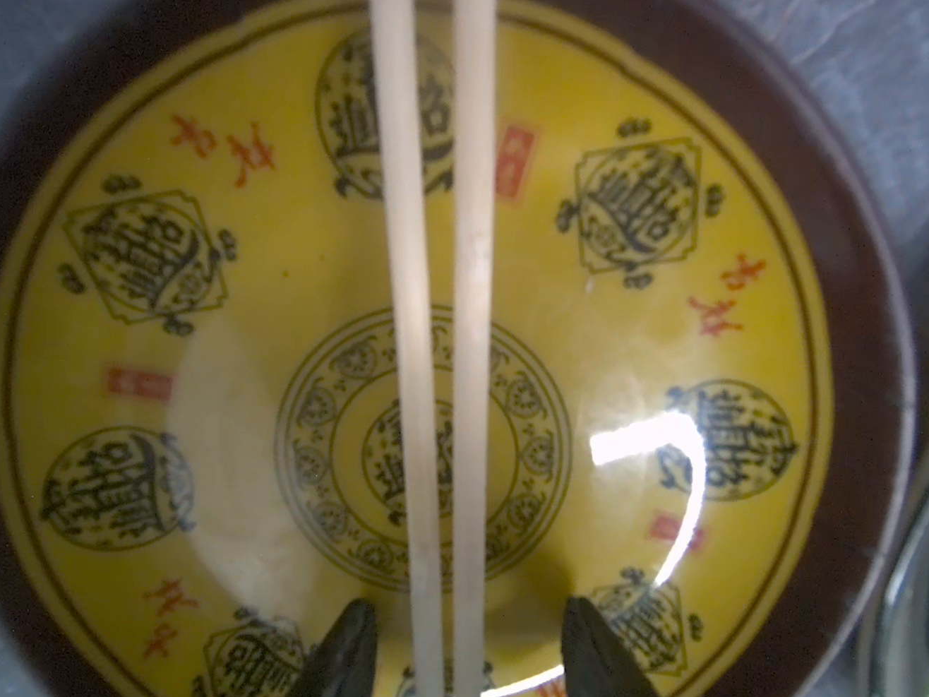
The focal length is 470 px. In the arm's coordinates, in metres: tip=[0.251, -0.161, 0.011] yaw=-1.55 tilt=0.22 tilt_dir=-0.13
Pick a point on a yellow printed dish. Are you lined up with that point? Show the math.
Yellow printed dish: pixel (168, 363)
Spot straight below the gripper: (467, 617)
Gap right in the picture ~ -0.050 m
Gap up in the picture ~ 0.051 m
Picture right, in the arm's axes = (cos(yaw), sin(yaw)) = (cos(-1.55), sin(-1.55)) = (0.021, -1.000)
Picture up, in the arm's axes = (-sin(yaw), cos(yaw)) = (1.000, 0.021)
Move = gap right * picture right + gap up * picture up = -0.050 * (0.021, -1.000) + 0.051 * (1.000, 0.021) = (0.050, 0.051) m
Target = tip + move = (0.251, -0.161) + (0.050, 0.051) = (0.301, -0.110) m
Distance to move = sqrt(0.050**2 + 0.051**2) = 0.071 m
Lined up (within 0.02 m)? 0.071 >= 0.02, so no
